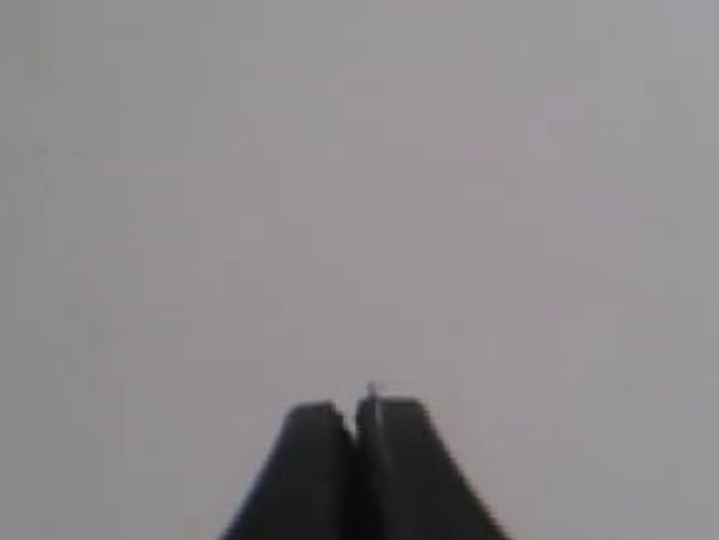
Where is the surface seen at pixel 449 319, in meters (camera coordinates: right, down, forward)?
(0.027, 0.015, 0.374)

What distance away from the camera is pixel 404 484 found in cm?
9.9

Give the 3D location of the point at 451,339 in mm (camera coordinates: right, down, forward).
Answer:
(28, 21, 375)

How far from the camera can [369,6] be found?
1.208 feet

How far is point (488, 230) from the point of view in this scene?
1.214 ft

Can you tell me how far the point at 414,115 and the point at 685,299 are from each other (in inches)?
3.81

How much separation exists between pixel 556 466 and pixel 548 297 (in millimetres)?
51

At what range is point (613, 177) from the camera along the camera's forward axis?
0.364 m

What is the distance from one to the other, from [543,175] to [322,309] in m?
0.079

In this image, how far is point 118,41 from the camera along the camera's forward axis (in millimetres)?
379

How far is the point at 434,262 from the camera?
37.3 centimetres

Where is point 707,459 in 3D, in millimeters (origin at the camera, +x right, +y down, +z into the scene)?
(102, 55, 369)

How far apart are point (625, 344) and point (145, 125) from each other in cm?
16.1

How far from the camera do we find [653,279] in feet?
1.199

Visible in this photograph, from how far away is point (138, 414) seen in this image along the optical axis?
1.278 feet

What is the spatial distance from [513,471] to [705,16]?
147 millimetres

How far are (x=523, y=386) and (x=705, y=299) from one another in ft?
0.194

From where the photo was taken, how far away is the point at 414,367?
0.377 metres
